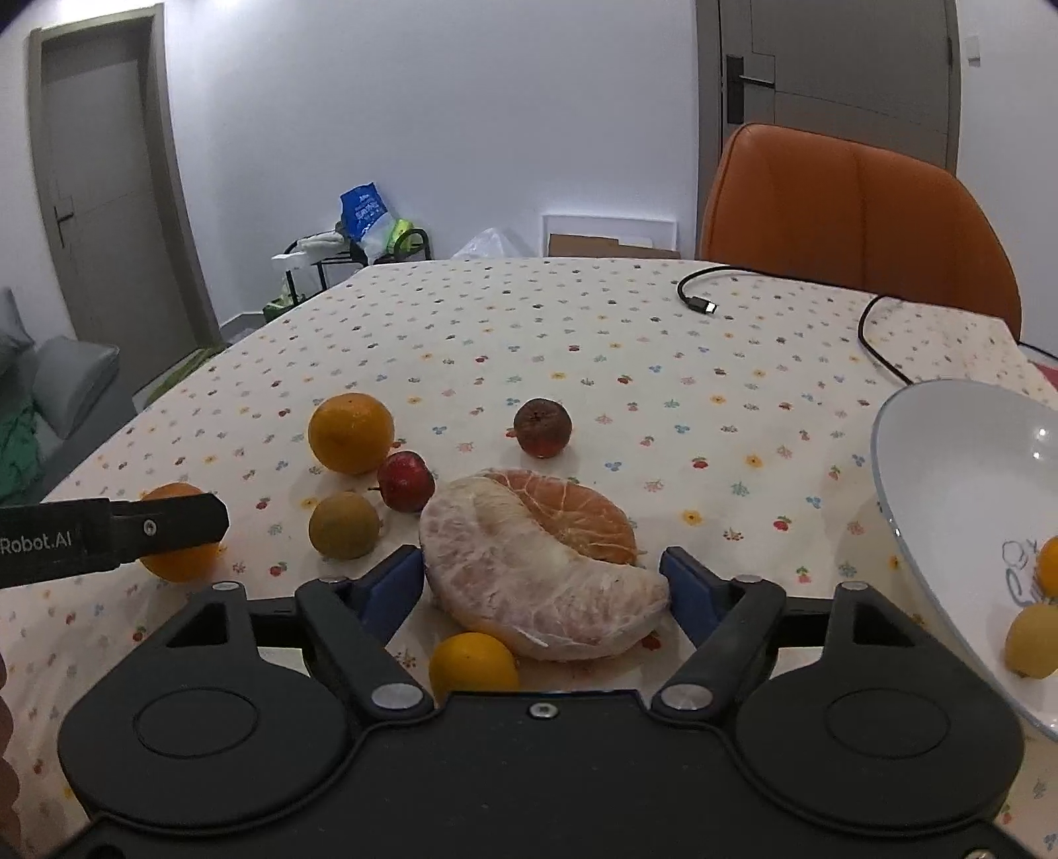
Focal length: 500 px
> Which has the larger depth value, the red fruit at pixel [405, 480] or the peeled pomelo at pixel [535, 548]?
I think the red fruit.
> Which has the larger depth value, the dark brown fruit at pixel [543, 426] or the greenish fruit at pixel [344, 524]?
I think the dark brown fruit.
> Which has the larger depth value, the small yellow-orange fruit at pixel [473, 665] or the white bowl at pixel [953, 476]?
I think the white bowl.
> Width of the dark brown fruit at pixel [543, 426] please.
Probably around 2.6 centimetres.
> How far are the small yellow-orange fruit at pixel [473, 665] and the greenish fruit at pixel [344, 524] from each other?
Somewhere around 7.8 centimetres.
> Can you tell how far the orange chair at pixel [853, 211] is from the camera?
I'd say 47.3 centimetres.
